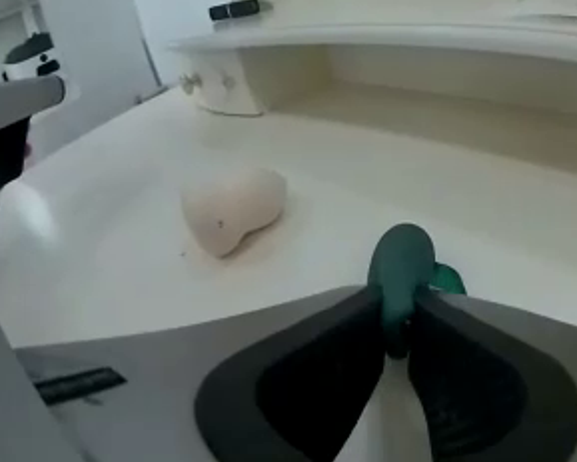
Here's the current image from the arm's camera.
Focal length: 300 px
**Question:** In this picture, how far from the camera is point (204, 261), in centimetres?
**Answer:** Approx. 18.3 centimetres

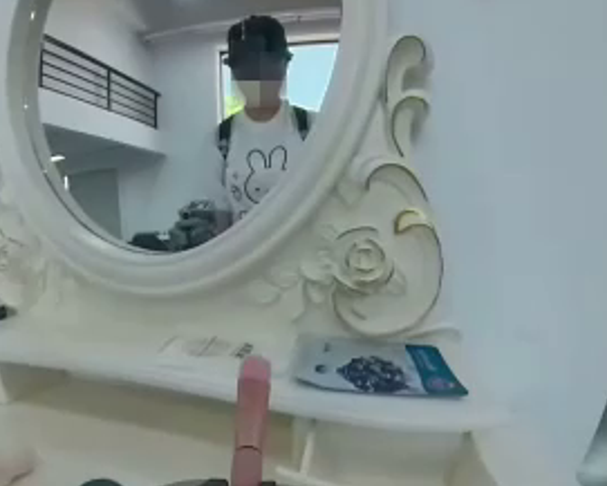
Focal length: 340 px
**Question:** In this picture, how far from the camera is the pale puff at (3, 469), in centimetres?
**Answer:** Approx. 18.2 centimetres

